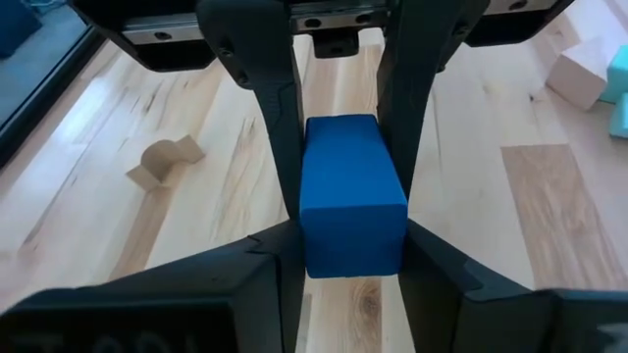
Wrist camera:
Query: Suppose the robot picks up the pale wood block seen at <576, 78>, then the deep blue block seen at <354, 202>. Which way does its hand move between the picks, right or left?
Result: left
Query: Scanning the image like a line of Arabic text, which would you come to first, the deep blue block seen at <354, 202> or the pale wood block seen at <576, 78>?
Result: the pale wood block
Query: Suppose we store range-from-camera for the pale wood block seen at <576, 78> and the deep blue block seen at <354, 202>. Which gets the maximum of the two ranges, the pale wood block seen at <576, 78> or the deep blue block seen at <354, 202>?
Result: the pale wood block
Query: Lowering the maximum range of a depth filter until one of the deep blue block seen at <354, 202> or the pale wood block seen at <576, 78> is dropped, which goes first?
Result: the pale wood block
